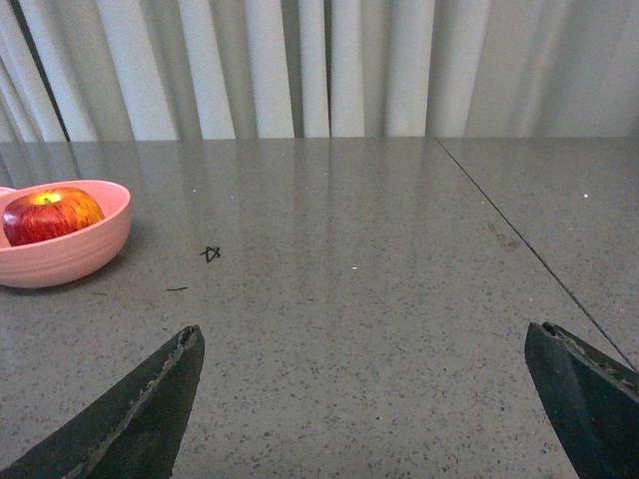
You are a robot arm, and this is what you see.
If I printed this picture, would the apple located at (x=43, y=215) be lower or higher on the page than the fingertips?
The apple located at (x=43, y=215) is higher in the picture.
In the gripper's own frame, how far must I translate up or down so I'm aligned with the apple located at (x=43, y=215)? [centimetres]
You'd move 7.4 cm down.
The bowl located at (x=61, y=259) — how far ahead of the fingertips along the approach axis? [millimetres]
About 176 mm along the axis.
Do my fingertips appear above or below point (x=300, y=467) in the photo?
The fingertips appear above point (x=300, y=467) in the photo.
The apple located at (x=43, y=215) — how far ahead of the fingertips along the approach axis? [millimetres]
About 221 mm along the axis.
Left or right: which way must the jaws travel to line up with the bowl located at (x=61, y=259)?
Pretty sure it's left.
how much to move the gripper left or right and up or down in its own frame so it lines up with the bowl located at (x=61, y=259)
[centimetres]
It's 20.5 cm left and 9.0 cm down.
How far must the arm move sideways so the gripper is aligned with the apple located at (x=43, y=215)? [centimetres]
Roughly 24.0 cm left.
